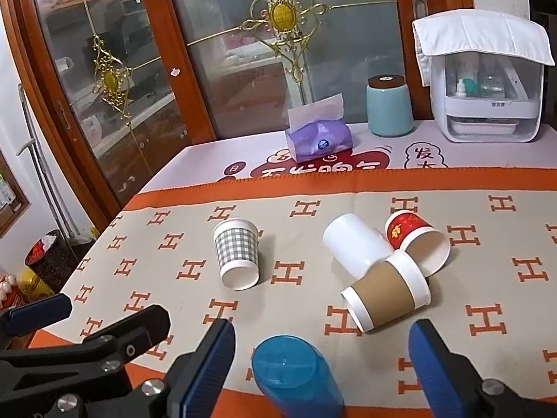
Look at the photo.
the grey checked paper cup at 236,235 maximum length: 0.102 m
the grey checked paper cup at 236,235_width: 0.058 m
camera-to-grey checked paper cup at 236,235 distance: 0.436 m
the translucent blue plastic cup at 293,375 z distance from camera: 0.230 m
